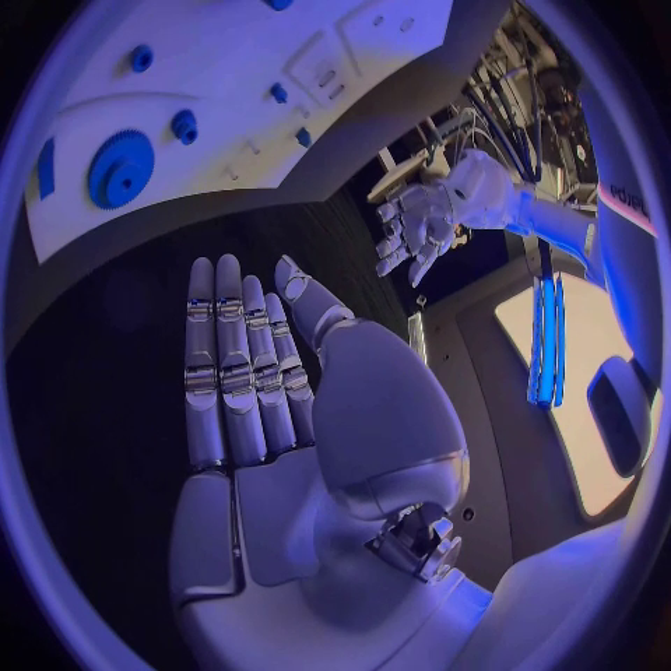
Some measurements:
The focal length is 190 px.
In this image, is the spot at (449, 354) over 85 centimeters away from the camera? Yes.
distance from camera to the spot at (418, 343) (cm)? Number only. 235.9
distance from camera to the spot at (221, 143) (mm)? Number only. 146
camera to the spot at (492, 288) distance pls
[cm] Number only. 200.4
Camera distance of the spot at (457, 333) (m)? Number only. 2.003
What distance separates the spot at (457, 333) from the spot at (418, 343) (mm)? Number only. 532
